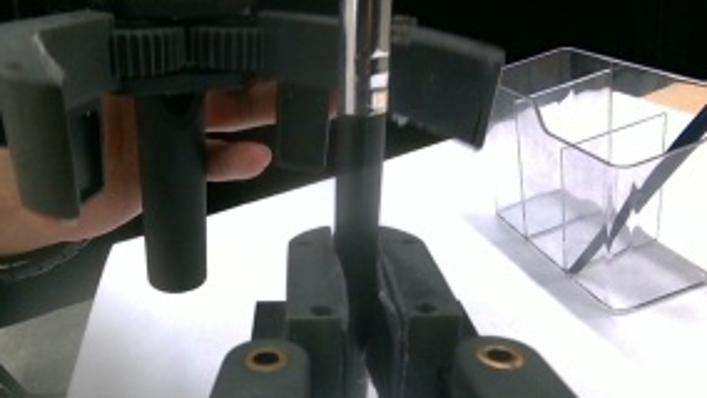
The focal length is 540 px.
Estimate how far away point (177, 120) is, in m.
0.209
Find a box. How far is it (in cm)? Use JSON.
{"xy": [593, 110], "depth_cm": 30.0}
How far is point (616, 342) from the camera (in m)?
0.260
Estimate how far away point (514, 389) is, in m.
0.062
